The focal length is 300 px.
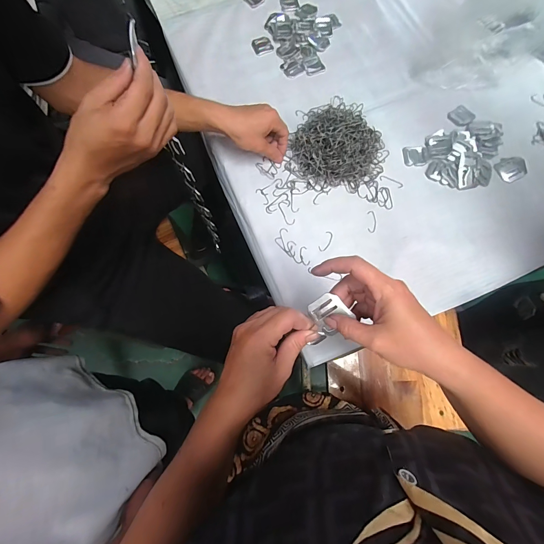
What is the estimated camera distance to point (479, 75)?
1.939ft

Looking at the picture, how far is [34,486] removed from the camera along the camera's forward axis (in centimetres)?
30.2

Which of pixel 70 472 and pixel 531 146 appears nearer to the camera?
pixel 70 472

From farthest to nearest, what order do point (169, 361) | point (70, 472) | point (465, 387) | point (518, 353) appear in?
point (169, 361) → point (518, 353) → point (70, 472) → point (465, 387)

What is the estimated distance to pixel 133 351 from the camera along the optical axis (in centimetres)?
122.5

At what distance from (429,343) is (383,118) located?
0.482 meters

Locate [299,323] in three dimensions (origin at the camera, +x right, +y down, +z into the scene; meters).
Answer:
(0.027, 0.051, 0.299)

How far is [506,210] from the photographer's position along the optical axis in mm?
526

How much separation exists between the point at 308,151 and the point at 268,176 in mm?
81

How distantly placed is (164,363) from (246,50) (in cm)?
110.4

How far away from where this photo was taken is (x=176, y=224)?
1100 mm

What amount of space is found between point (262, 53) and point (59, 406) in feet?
2.365

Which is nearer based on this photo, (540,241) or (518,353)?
(540,241)

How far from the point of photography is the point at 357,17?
0.656 metres

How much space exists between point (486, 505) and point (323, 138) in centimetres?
49.2

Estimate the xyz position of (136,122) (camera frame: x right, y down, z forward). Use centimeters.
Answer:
(-13.2, -14.6, 29.6)

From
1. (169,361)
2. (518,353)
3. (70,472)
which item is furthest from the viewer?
(169,361)

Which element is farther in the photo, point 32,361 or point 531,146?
point 531,146

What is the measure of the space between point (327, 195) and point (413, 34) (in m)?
0.421

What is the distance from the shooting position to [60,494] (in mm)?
323

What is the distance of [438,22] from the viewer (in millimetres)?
630

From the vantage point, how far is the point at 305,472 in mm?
248

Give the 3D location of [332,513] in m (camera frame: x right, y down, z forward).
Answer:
(0.042, 0.168, 0.211)
